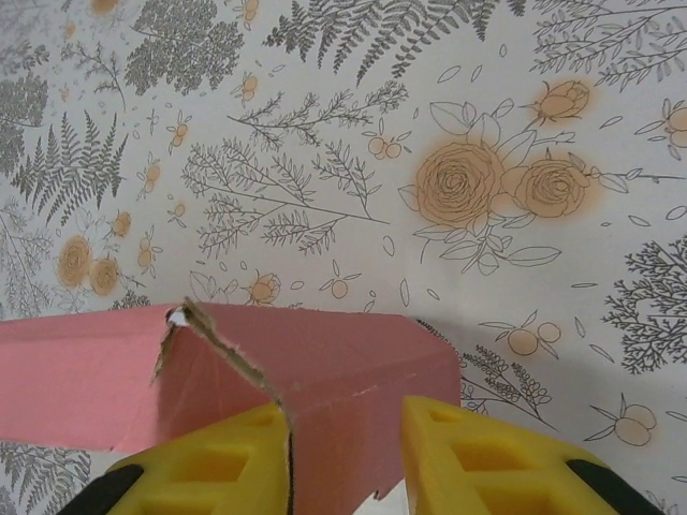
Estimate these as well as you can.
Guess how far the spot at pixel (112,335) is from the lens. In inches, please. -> 3 inches or so.
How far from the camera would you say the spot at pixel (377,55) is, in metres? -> Close to 0.23 metres.
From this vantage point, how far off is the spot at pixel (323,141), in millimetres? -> 236 millimetres, roughly.
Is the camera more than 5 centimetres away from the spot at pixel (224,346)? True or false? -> True
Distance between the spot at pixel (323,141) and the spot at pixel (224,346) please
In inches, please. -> Roughly 7 inches.
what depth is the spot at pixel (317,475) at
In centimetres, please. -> Estimated at 8 centimetres.
